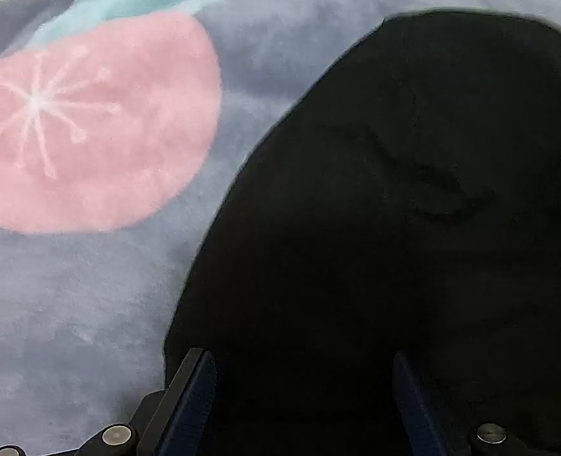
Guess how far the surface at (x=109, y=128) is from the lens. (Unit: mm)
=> About 202 mm from the camera.
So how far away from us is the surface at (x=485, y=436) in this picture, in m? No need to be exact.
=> Roughly 0.07 m.
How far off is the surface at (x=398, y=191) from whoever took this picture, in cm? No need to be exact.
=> The camera is 13 cm from the surface at (x=398, y=191).
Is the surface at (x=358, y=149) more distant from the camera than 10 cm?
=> yep
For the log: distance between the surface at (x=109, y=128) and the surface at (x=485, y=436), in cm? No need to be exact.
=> The distance is about 21 cm.
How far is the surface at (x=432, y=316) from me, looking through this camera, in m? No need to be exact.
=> The depth is 0.12 m.
